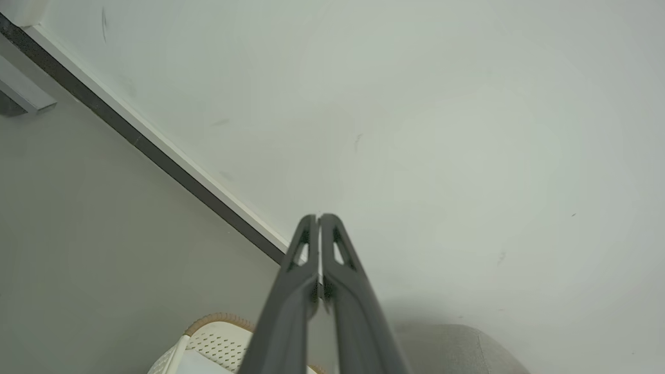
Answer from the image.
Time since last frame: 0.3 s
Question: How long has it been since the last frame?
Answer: It has been 0.3 s since the last frame.

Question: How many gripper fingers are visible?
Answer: Two fingers

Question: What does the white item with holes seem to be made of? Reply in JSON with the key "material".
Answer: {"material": "plastic"}

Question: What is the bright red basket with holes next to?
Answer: The item with holes is white or cream with a tan rim, not bright red, and it is next to the gripper.

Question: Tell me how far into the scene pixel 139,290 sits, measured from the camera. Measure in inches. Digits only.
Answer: 19.5

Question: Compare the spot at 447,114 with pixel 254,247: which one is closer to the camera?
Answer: spot at 447,114

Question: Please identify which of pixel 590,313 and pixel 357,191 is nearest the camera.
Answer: pixel 357,191

